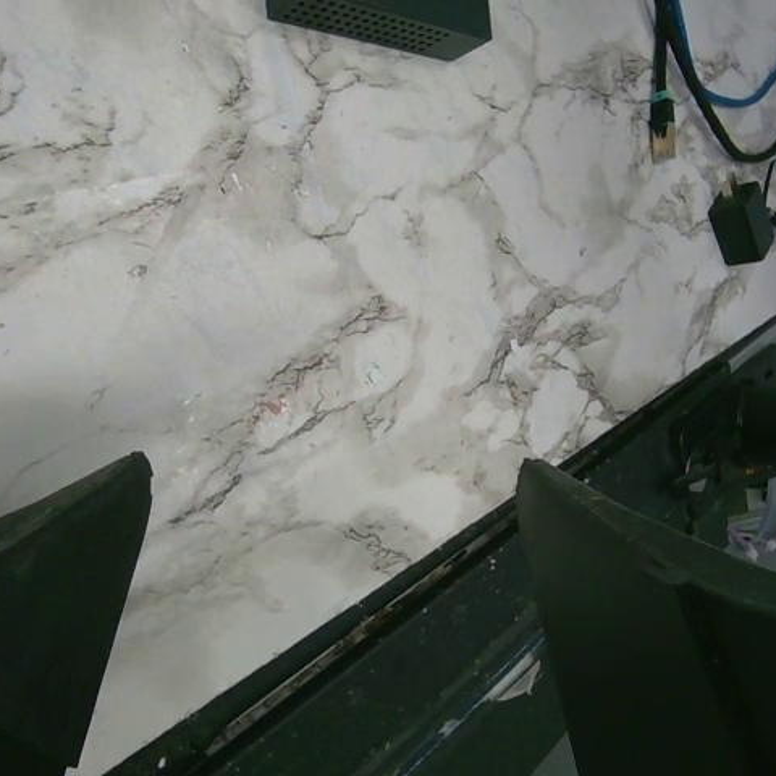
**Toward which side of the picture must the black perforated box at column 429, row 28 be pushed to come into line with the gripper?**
left

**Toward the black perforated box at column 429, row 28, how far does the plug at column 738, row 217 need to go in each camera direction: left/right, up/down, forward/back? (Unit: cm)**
24.2 cm left / 2.3 cm up / 19.1 cm back

